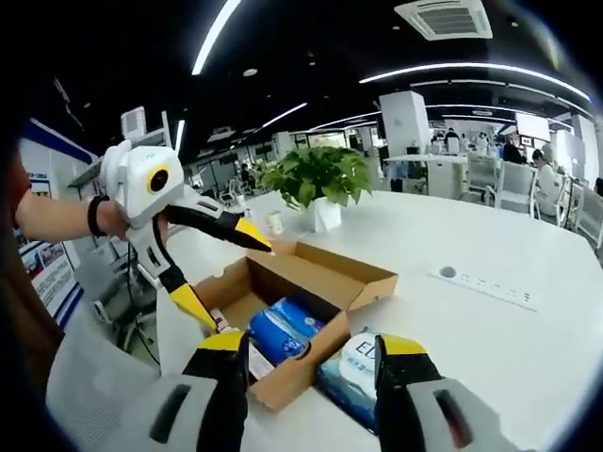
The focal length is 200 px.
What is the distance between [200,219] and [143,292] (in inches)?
95.18

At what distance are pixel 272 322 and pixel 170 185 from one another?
234mm

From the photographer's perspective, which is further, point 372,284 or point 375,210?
point 375,210

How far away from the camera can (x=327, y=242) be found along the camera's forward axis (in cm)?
62.7

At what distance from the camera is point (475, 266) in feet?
1.149

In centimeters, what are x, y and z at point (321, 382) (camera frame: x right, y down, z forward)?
(1.3, 18.2, 21.1)

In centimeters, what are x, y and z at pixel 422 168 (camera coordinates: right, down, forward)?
(243.1, -163.2, 365.7)

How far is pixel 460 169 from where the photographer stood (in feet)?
7.825

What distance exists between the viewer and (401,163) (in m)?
3.871

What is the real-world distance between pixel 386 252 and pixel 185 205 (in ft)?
1.539

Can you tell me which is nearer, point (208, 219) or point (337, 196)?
point (208, 219)

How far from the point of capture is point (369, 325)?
1.013 feet

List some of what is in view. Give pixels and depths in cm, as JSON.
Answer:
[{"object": "green potted plant", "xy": [316, 179], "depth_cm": 60.3}]

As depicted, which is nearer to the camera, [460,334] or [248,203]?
[460,334]

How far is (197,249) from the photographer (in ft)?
2.789

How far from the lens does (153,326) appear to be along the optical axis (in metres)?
1.397

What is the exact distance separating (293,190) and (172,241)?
1004mm

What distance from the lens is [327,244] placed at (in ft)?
2.022
